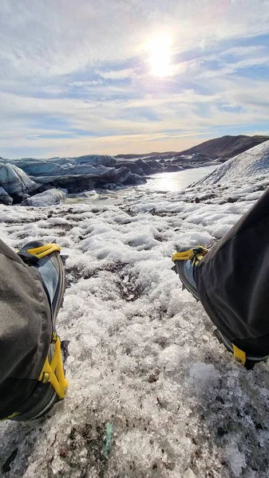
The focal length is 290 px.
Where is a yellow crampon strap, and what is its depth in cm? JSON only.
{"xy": [55, 372], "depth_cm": 45.5}
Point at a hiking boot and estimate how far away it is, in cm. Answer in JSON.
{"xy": [57, 349], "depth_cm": 46.1}
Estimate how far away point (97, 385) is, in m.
0.465
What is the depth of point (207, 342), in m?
0.491
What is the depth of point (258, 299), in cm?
43.7
